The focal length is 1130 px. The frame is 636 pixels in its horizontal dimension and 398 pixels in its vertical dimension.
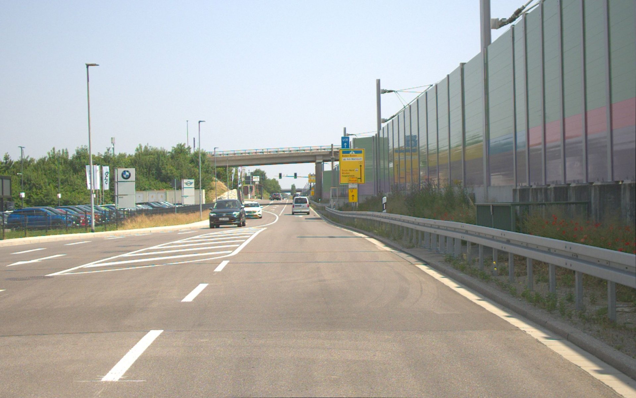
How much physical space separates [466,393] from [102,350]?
3.77 m

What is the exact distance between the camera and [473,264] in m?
21.4

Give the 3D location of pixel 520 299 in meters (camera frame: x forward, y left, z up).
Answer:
(14.67, -2.65, -1.34)

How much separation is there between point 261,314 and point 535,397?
18.7ft

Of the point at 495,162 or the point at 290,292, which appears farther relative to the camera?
the point at 495,162

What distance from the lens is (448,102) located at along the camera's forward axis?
164ft

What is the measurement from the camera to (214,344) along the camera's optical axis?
1068 centimetres

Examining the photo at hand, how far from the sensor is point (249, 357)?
9.89m

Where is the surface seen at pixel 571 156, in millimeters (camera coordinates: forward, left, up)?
(26568, -5986, 908)

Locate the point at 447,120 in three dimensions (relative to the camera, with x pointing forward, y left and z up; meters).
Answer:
(49.85, -5.79, 3.25)

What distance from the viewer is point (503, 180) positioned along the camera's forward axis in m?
36.5

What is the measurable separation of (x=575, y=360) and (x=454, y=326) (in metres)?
2.39

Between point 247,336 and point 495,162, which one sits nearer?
point 247,336

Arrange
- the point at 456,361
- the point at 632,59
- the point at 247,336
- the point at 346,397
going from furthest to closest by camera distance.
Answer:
the point at 632,59, the point at 247,336, the point at 456,361, the point at 346,397

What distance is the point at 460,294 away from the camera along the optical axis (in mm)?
15984

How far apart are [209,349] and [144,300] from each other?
5.01m

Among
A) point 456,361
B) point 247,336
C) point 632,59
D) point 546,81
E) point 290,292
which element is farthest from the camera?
point 546,81

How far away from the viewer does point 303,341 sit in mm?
10939

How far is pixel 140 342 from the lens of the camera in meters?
10.8

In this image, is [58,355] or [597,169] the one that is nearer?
[58,355]

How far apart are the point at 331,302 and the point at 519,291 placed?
2570mm

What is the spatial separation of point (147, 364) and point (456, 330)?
3.64m

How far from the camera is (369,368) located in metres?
9.34
